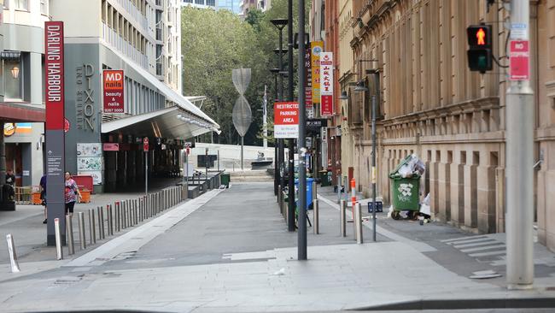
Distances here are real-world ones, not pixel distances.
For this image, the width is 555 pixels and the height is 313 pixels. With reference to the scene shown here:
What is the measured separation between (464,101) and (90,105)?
1355 inches

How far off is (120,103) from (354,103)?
13.9 metres

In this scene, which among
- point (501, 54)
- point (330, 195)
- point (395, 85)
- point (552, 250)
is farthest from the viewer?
point (330, 195)

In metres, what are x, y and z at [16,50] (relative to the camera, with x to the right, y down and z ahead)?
(-13.01, -5.26, 47.75)

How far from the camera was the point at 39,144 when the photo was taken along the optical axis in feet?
169

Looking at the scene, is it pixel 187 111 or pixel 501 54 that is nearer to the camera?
pixel 501 54

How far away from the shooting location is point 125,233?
27.6 m

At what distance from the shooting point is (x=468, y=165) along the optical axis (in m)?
23.2

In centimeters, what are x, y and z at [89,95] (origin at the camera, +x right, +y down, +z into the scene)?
(-1063, -345, 5406)

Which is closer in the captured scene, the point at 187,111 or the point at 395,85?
the point at 395,85

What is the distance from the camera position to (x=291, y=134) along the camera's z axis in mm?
20156

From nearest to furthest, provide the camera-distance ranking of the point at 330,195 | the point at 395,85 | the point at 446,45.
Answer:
1. the point at 446,45
2. the point at 395,85
3. the point at 330,195

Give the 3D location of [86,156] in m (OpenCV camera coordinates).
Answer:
(-10.75, 0.02, 53.94)

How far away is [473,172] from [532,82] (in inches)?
184

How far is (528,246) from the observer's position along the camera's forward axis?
40.2 ft

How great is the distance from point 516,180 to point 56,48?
48.6 feet

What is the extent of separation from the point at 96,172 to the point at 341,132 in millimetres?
16203

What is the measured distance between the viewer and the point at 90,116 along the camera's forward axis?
5416 centimetres

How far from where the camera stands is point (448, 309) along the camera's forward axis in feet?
38.7

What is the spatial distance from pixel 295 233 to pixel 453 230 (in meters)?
4.48

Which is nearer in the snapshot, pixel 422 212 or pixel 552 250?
pixel 552 250

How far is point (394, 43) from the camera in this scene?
36.3 metres

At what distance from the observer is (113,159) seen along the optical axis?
61875mm
